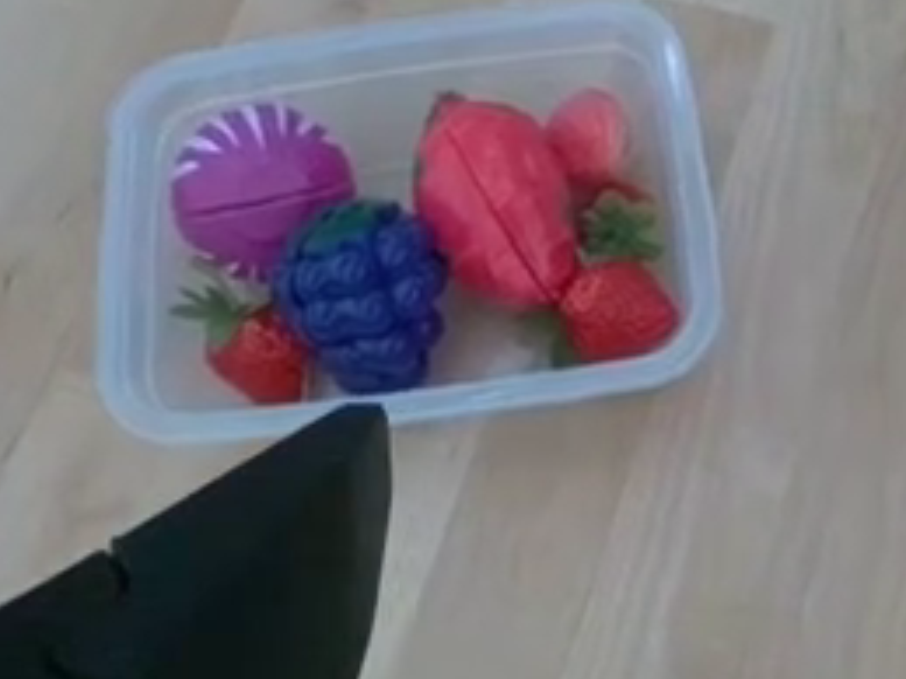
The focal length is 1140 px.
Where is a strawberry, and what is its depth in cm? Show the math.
Pixel: (592, 117)
Edge pixels: (571, 100), (614, 176)
Size in pixels = sqrt((614 - 571)^2 + (176 - 100)^2) = 87 px
Real size ≈ 2.8 cm
Depth = focal length * real size / size in pixels = 1140 * 2.8 / 87 = 36.7 cm
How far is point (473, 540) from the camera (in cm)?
33.8
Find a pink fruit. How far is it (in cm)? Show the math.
Pixel: (267, 173)
Edge pixels: (187, 244), (316, 125)
Size in pixels = sqrt((316 - 187)^2 + (244 - 125)^2) = 176 px
Real size ≈ 5.2 cm
Depth = focal length * real size / size in pixels = 1140 * 5.2 / 176 = 33.7 cm
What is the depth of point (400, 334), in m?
0.321
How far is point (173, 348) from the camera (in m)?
0.339
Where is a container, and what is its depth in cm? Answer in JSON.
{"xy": [365, 75], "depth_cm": 35.4}
